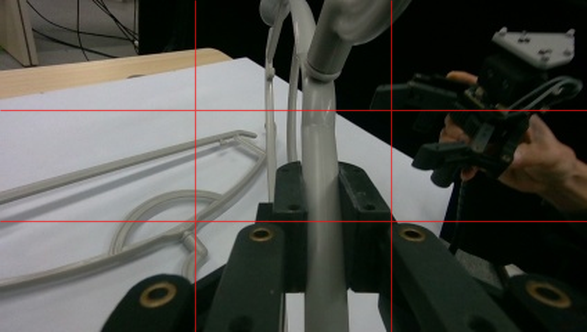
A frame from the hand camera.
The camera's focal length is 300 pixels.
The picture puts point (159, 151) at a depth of 35.7 cm.
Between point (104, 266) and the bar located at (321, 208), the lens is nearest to the bar located at (321, 208).
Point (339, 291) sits 8.3 cm from the camera.
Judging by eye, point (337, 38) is 9.5 cm from the camera.
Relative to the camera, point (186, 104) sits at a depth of 45.8 cm.
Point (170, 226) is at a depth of 29.5 cm.
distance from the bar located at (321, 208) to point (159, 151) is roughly 31.5 cm
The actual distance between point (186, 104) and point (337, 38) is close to 40.9 cm.
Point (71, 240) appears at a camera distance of 25.2 cm.
